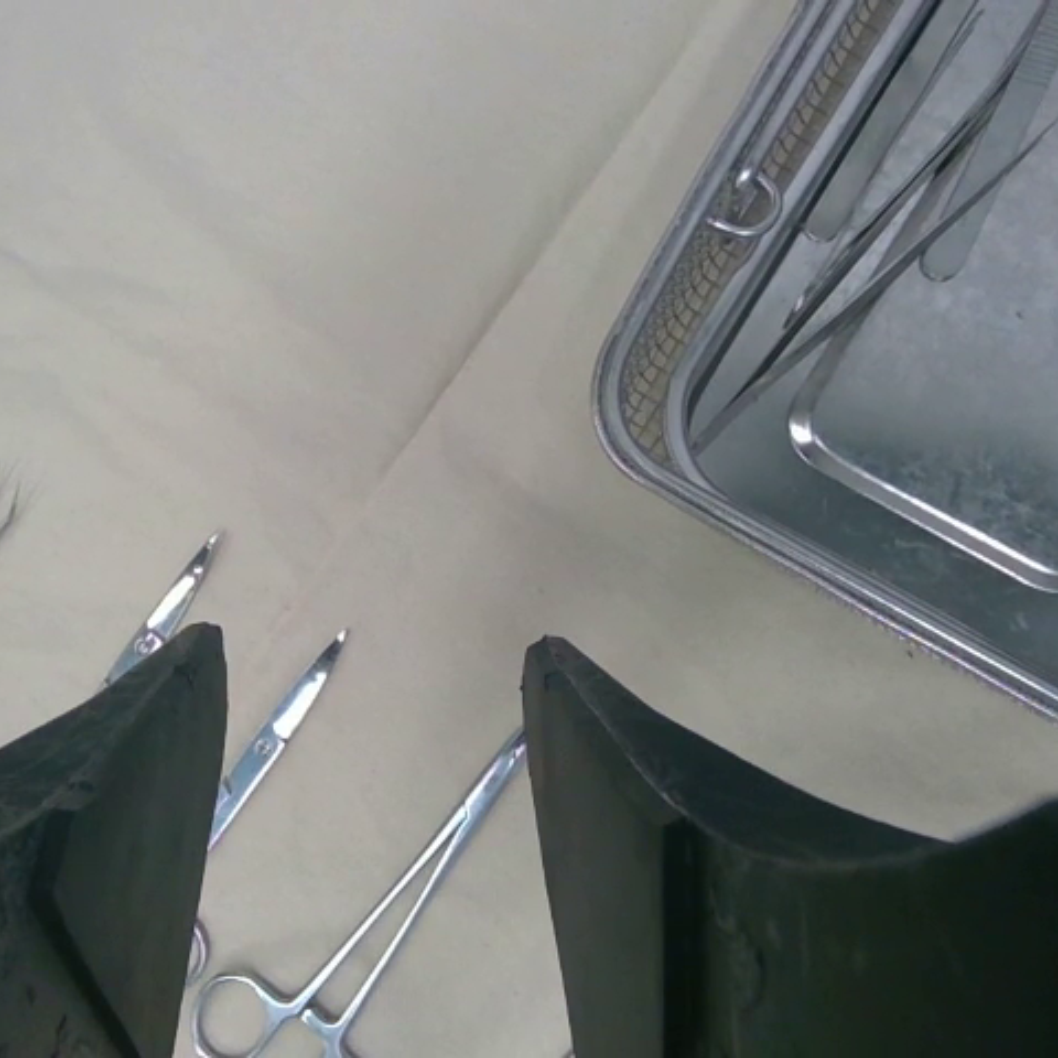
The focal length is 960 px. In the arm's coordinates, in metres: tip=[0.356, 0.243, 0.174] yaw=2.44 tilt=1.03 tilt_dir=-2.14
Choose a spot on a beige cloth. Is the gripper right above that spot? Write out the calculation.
Beige cloth: at (197, 254)
Spot straight below the gripper: (484, 664)
Error right in the image ≈ -0.097 m
Error up in the image ≈ 0.144 m
Image right, in the arm's axes = (cos(yaw), sin(yaw)) = (cos(2.44), sin(2.44)) = (-0.764, 0.645)
Image up, in the arm's axes = (-sin(yaw), cos(yaw)) = (-0.645, -0.764)
Move = error right · image right + error up · image up = -0.097 · (-0.764, 0.645) + 0.144 · (-0.645, -0.764) = (-0.019, -0.173) m
Goal = tip + move = (0.356, 0.243) + (-0.019, -0.173) = (0.337, 0.070) m
Distance to move = √((-0.019)² + (-0.173)²) = 0.174 m
Lined up (within 0.02 m)? 0.174 ≥ 0.02, so no
